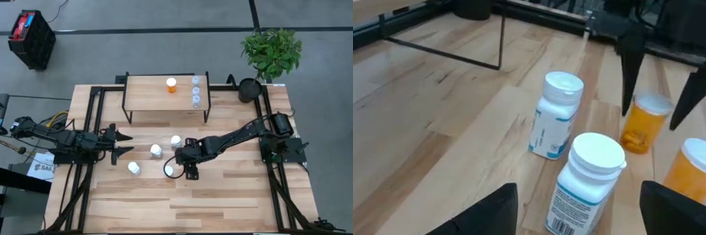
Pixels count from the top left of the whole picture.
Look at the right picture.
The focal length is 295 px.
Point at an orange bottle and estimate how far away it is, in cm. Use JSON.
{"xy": [648, 121], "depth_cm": 34.6}
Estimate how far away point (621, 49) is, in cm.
30.6
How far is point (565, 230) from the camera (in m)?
0.234
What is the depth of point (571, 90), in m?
0.279
